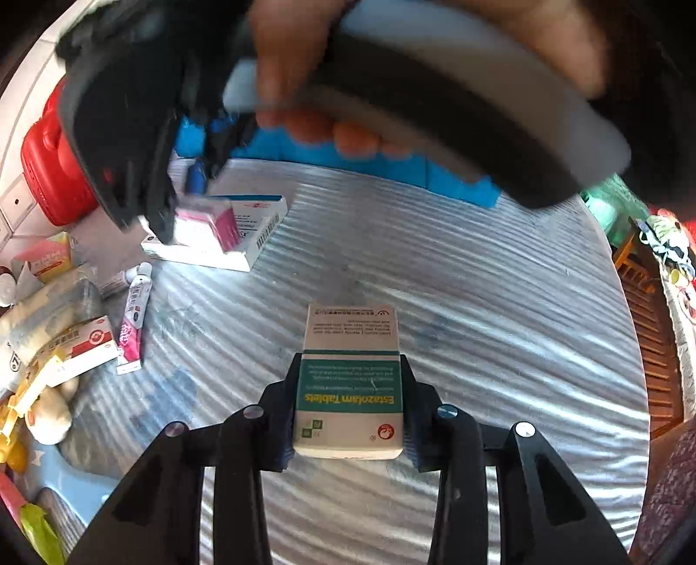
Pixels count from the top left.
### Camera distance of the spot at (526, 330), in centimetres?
The depth is 12.8 cm.

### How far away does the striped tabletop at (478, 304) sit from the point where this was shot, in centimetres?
It's roughly 14.1 cm from the lens.

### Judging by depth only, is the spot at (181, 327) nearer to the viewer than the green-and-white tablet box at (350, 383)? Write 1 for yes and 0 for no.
0

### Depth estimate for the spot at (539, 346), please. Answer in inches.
Somewhere near 4.8 in.

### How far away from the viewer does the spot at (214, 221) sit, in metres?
0.129 m from the camera.

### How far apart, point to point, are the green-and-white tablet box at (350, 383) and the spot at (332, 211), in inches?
Close to 5.8 in.

